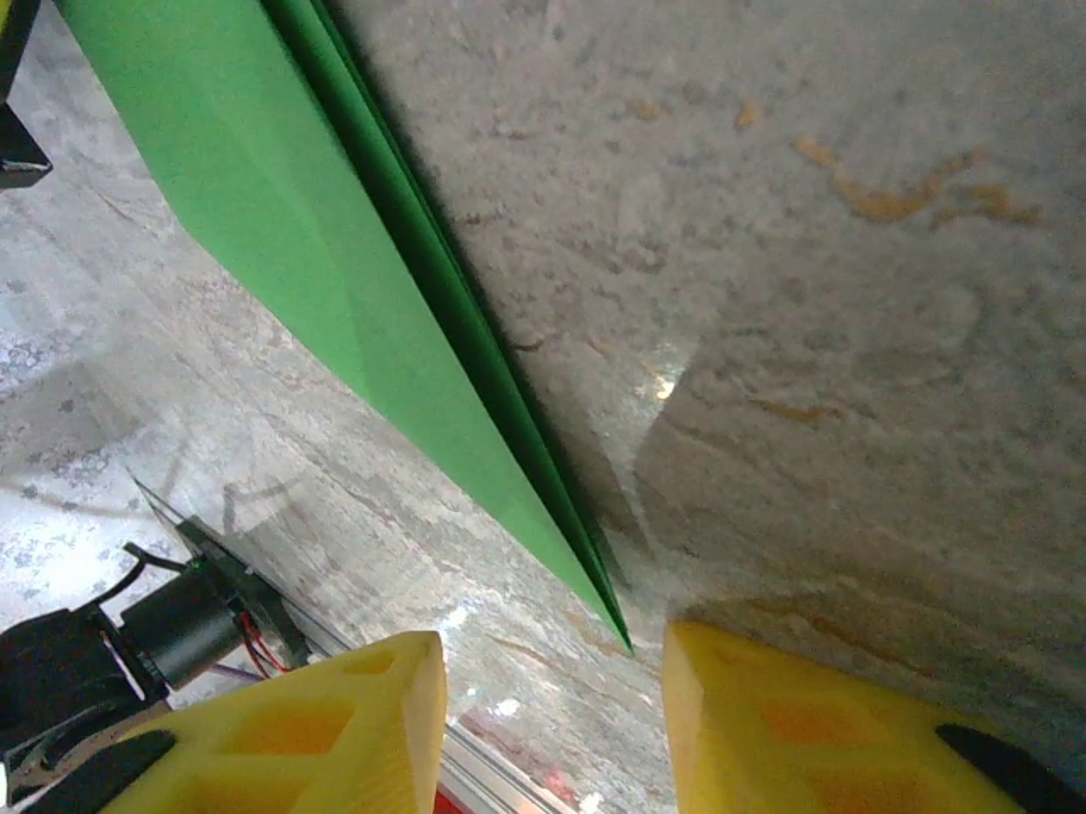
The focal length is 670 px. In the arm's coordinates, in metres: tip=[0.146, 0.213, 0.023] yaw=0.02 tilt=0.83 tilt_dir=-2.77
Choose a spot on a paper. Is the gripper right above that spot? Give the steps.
Paper: pixel (287, 221)
Where the gripper would land: (601, 612)
Error right in the picture ≈ -0.070 m
Error up in the picture ≈ 0.040 m
Picture right, in the arm's axes = (cos(yaw), sin(yaw)) = (cos(0.02), sin(0.02)) = (1.000, 0.020)
Picture up, in the arm's axes = (-sin(yaw), cos(yaw)) = (-0.020, 1.000)
Move = error right × picture right + error up × picture up = -0.070 × (1.000, 0.020) + 0.040 × (-0.020, 1.000) = (-0.071, 0.039) m
Goal = tip + move = (0.146, 0.213) + (-0.071, 0.039) = (0.075, 0.252) m
Distance to move = √((-0.071)² + 0.039²) = 0.081 m
Lined up (within 0.02 m)? 0.081 ≥ 0.02, so no
